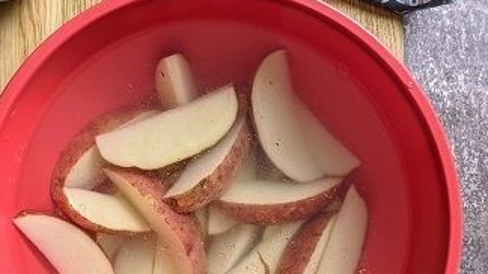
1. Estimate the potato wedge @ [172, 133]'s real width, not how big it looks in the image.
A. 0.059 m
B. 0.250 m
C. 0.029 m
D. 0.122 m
C
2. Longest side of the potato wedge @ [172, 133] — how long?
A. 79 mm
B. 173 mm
A
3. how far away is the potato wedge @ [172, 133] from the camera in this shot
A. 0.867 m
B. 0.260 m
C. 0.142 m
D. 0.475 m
A
